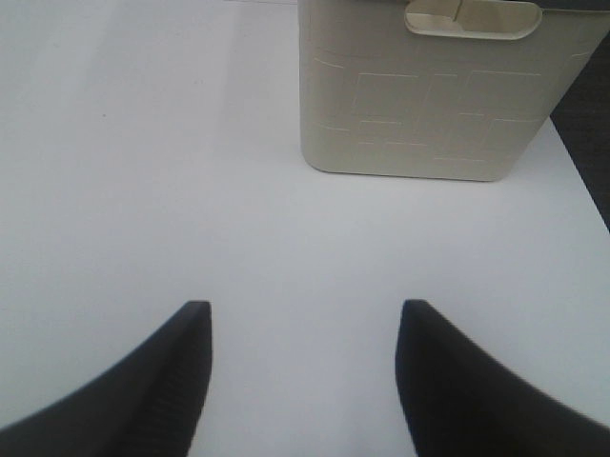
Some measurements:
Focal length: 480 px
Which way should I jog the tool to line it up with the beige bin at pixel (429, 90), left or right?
Should be right.
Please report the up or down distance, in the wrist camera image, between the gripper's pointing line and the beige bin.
About 1.1 inches up.
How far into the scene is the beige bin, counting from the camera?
14.2 inches, roughly.
